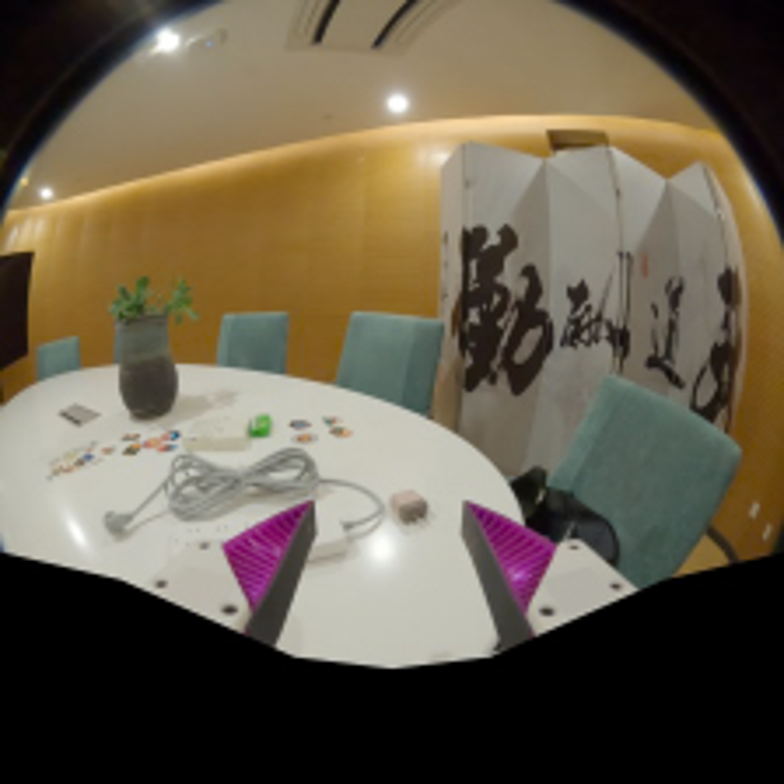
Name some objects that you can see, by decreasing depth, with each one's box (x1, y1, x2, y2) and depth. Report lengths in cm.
1. teal chair: [217, 312, 290, 374]; 155.8 cm
2. teal chair: [336, 312, 444, 416]; 128.5 cm
3. white folding screen: [441, 144, 746, 476]; 110.7 cm
4. green plastic object: [248, 413, 273, 438]; 64.0 cm
5. gray plant vase: [116, 315, 178, 420]; 60.7 cm
6. black bag: [511, 466, 620, 567]; 55.9 cm
7. coiled gray cable: [105, 448, 385, 536]; 40.3 cm
8. pink power adapter: [392, 490, 427, 522]; 40.1 cm
9. white power strip: [168, 514, 350, 560]; 32.9 cm

